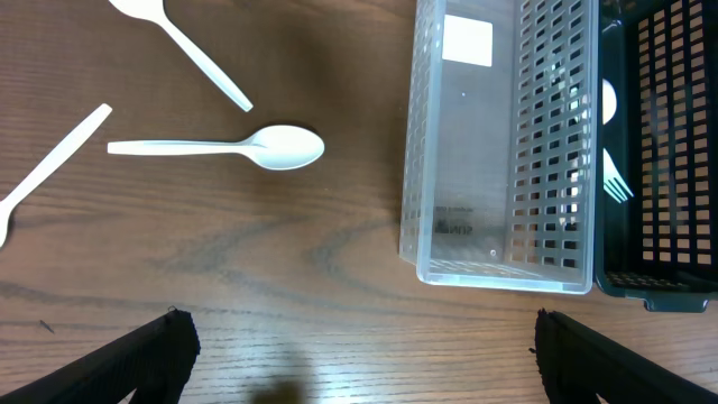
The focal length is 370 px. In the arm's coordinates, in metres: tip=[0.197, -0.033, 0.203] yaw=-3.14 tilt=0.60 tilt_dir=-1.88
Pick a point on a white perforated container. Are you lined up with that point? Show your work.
White perforated container: at (497, 217)
Spot straight below the gripper: (308, 270)
Offset right in the image ~ 0.174 m
Offset up in the image ~ 0.048 m
Image right, in the arm's axes = (cos(yaw), sin(yaw)) = (cos(-3.14), sin(-3.14)) = (-1.000, -0.002)
Image up, in the arm's axes = (-sin(yaw), cos(yaw)) = (0.002, -1.000)
Move = offset right * image right + offset up * image up = 0.174 * (-1.000, -0.002) + 0.048 * (0.002, -1.000) = (-0.174, -0.048) m
New position = tip + move = (0.197, -0.033) + (-0.174, -0.048) = (0.023, -0.081) m
Distance to move = sqrt((-0.174)**2 + (-0.048)**2) = 0.180 m
Lined up (within 0.02 m)? 0.180 >= 0.02, so no
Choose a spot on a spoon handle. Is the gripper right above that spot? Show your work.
Spoon handle: at (208, 66)
Spot straight below the gripper: (308, 270)
Offset right in the image ~ -0.087 m
Offset up in the image ~ 0.166 m
Image right, in the arm's axes = (cos(yaw), sin(yaw)) = (cos(-3.14), sin(-3.14)) = (-1.000, -0.002)
Image up, in the arm's axes = (-sin(yaw), cos(yaw)) = (0.002, -1.000)
Move = offset right * image right + offset up * image up = -0.087 * (-1.000, -0.002) + 0.166 * (0.002, -1.000) = (0.087, -0.166) m
New position = tip + move = (0.197, -0.033) + (0.087, -0.166) = (0.284, -0.199) m
Distance to move = sqrt(0.087**2 + (-0.166)**2) = 0.187 m
Lined up (within 0.02 m)? 0.187 >= 0.02, so no
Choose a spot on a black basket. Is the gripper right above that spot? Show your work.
Black basket: at (656, 230)
Spot straight below the gripper: (308, 270)
Offset right in the image ~ 0.316 m
Offset up in the image ~ 0.035 m
Image right, in the arm's axes = (cos(yaw), sin(yaw)) = (cos(-3.14), sin(-3.14)) = (-1.000, -0.002)
Image up, in the arm's axes = (-sin(yaw), cos(yaw)) = (0.002, -1.000)
Move = offset right * image right + offset up * image up = 0.316 * (-1.000, -0.002) + 0.035 * (0.002, -1.000) = (-0.316, -0.036) m
New position = tip + move = (0.197, -0.033) + (-0.316, -0.036) = (-0.119, -0.069) m
Distance to move = sqrt((-0.316)**2 + (-0.036)**2) = 0.318 m
Lined up (within 0.02 m)? 0.318 >= 0.02, so no
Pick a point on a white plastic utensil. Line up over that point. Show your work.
White plastic utensil: at (81, 134)
Spot straight below the gripper: (308, 270)
Offset right in the image ~ -0.177 m
Offset up in the image ~ 0.104 m
Image right, in the arm's axes = (cos(yaw), sin(yaw)) = (cos(-3.14), sin(-3.14)) = (-1.000, -0.002)
Image up, in the arm's axes = (-sin(yaw), cos(yaw)) = (0.002, -1.000)
Move = offset right * image right + offset up * image up = -0.177 * (-1.000, -0.002) + 0.104 * (0.002, -1.000) = (0.177, -0.104) m
New position = tip + move = (0.197, -0.033) + (0.177, -0.104) = (0.374, -0.137) m
Distance to move = sqrt(0.177**2 + (-0.104)**2) = 0.205 m
Already lined up (within 0.02 m)? 0.205 >= 0.02, so no
